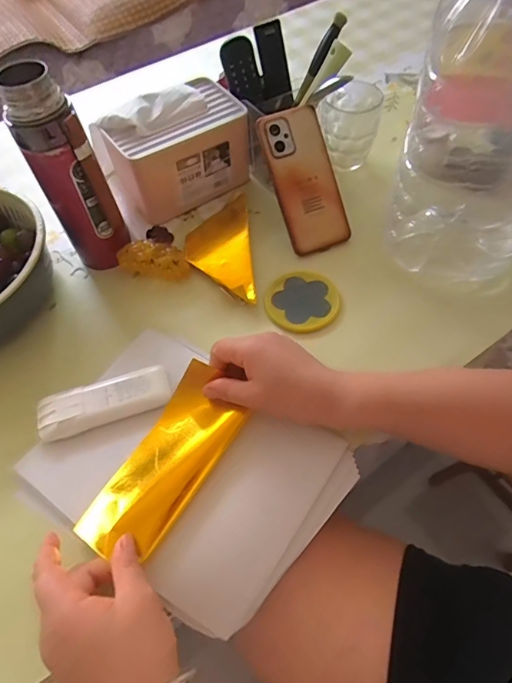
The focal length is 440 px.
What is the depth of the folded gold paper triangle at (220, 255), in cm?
54.2
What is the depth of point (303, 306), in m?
0.494
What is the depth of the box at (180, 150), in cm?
58.3
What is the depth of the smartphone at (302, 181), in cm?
52.5
